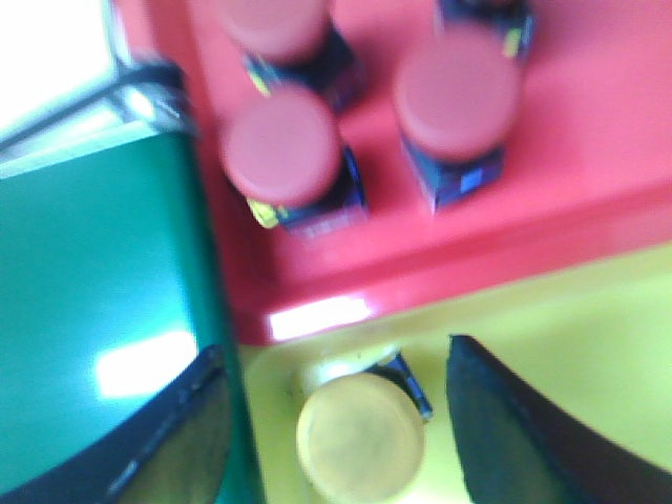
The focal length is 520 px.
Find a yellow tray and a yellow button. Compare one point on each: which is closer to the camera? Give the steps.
Yellow tray: at (584, 331), depth ≈ 22.3 cm
Yellow button: at (360, 431), depth ≈ 15.5 cm
Compare the depths: 15.5 < 22.3
Answer: yellow button
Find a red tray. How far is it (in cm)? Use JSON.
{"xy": [582, 193], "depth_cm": 22.9}
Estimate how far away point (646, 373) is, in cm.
21.8
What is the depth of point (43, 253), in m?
0.185
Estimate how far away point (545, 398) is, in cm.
8.6
